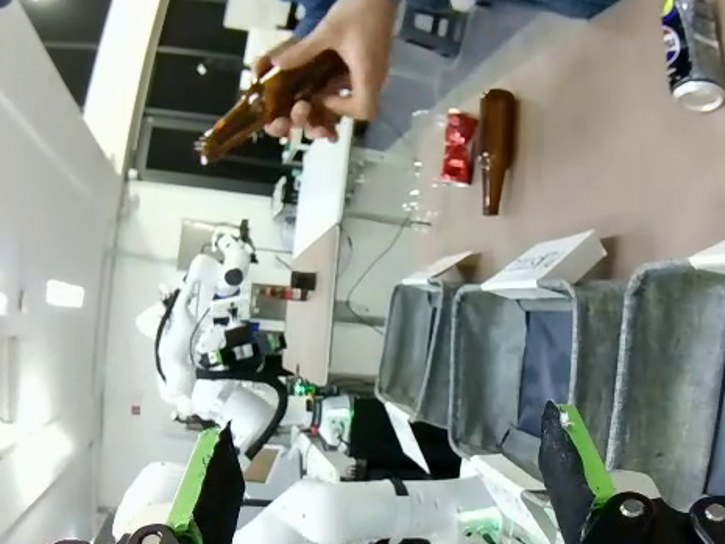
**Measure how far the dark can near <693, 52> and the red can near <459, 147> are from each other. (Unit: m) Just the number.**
0.45

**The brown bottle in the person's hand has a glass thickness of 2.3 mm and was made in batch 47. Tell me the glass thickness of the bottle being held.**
The glass of the held bottle is 2.3 mm thick.

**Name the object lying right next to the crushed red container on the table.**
A brown bottle

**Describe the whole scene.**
The view is turned sideways and shows a table with drink containers and a row of grey bins, while a person's hand holds a brown bottle. Two gripper fingers with green and black parts show at the edge of the view. A white robot arm and more tables are in the background of the bright room.

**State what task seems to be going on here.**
Bottles and cans seem to be getting sorted into grey bins.

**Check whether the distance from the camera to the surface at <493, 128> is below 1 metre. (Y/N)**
Y

